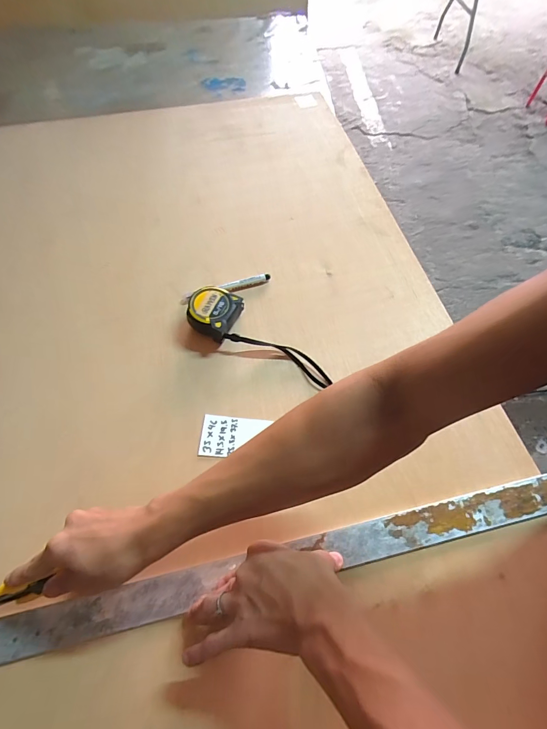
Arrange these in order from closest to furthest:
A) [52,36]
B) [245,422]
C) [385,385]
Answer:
[385,385] → [245,422] → [52,36]

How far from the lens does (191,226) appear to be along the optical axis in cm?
59.5

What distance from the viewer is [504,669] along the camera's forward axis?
326 mm

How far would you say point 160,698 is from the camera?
317mm

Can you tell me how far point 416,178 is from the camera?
76.31 inches

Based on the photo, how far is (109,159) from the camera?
0.681 meters

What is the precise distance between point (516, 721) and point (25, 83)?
1.275m

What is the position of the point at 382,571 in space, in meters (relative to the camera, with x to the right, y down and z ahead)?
(0.114, 0.217, 0.368)

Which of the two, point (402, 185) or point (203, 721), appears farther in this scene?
point (402, 185)

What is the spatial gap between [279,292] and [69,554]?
1.346 ft

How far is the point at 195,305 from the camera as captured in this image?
477mm

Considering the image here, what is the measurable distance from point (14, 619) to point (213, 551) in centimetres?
19.5

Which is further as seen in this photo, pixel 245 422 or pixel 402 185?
pixel 402 185

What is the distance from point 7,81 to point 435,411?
3.512 feet

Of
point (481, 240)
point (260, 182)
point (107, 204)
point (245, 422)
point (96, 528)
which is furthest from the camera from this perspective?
point (481, 240)

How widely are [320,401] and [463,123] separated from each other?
9.130 feet

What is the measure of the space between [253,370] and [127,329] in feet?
0.619

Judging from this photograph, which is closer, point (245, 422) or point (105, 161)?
point (245, 422)

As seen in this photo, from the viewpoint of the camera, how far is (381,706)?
0.613 ft

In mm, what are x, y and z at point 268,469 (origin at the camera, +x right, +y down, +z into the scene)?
(-4, 84, 281)

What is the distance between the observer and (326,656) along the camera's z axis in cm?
22.5

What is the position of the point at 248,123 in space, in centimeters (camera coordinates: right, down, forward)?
(-5.3, -51.7, 75.4)

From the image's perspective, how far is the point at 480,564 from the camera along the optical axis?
37.3 cm
